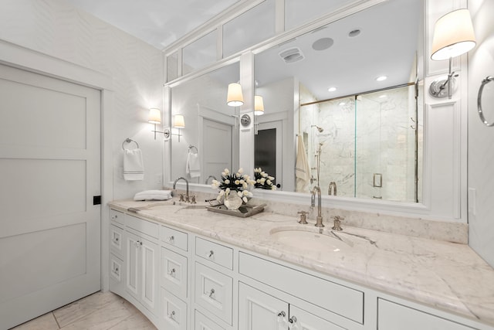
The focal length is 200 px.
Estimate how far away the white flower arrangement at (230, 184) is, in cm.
169.1
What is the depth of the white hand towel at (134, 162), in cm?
232.2
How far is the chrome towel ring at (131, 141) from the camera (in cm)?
235.9
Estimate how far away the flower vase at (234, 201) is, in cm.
164.0
